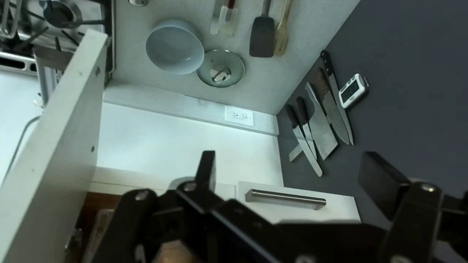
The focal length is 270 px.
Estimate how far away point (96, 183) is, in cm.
47.9
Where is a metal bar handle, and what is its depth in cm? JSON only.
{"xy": [256, 195], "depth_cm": 52.6}
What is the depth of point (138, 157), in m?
0.86
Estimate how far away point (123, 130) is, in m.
0.89
